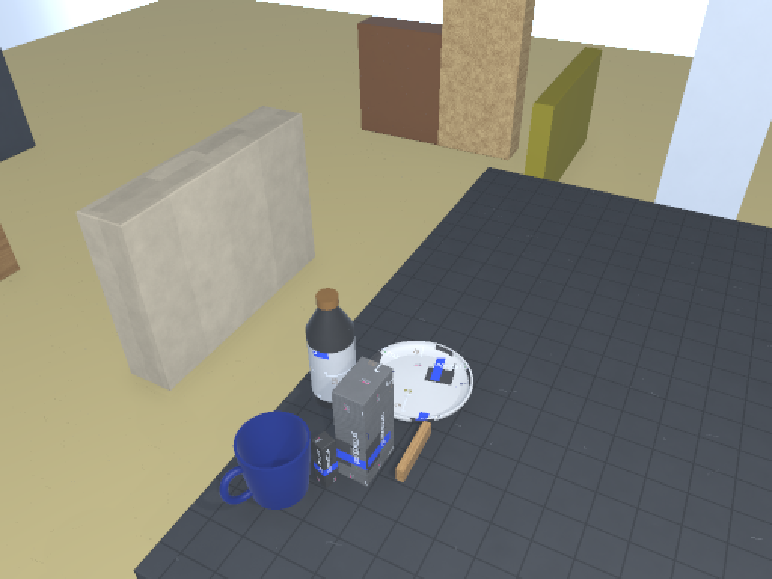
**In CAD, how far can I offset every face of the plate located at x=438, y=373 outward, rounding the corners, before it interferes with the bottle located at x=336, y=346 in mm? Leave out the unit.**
7

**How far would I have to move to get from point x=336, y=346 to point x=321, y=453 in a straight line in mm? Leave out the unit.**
145

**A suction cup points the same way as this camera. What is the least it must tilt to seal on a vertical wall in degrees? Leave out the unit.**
37

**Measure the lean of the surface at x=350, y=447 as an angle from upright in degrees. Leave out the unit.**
0

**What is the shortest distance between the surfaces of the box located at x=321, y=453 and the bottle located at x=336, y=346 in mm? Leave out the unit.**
104

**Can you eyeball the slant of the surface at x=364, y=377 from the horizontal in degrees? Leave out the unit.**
0

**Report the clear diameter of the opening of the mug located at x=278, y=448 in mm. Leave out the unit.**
83

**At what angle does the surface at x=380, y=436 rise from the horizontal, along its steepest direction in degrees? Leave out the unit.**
90

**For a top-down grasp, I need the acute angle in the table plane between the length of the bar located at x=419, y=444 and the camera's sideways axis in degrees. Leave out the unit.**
64

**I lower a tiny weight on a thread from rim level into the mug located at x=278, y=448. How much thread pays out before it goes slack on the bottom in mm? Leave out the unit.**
79

